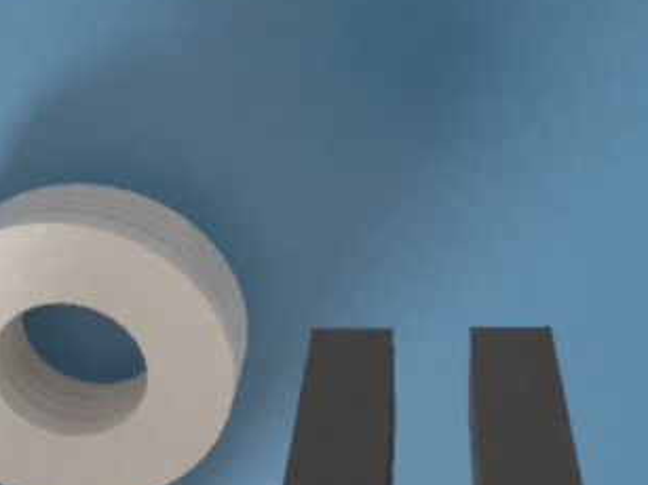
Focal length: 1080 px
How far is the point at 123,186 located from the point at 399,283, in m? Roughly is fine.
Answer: Approximately 0.06 m
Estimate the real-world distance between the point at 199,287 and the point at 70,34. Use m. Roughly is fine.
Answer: Approximately 0.06 m
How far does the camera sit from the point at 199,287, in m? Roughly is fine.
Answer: Approximately 0.22 m
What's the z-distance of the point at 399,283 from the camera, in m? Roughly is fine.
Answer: Approximately 0.24 m
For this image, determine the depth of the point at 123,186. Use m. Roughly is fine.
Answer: Approximately 0.23 m
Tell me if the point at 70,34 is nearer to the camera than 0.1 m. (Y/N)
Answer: N
